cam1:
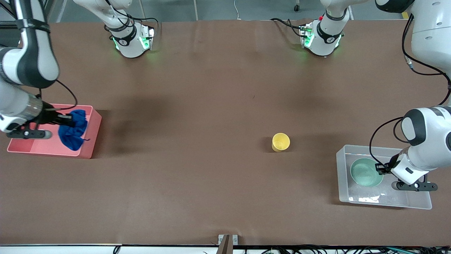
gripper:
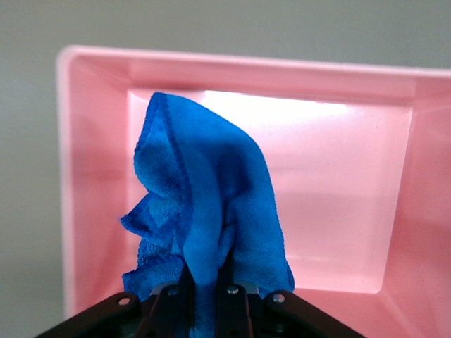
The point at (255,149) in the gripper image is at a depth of 16 centimetres.
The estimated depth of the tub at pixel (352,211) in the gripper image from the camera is 30 centimetres.
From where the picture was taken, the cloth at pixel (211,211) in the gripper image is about 15 centimetres away.
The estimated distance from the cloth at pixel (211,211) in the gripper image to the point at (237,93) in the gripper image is 17 centimetres.
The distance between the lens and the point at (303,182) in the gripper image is 30 centimetres.
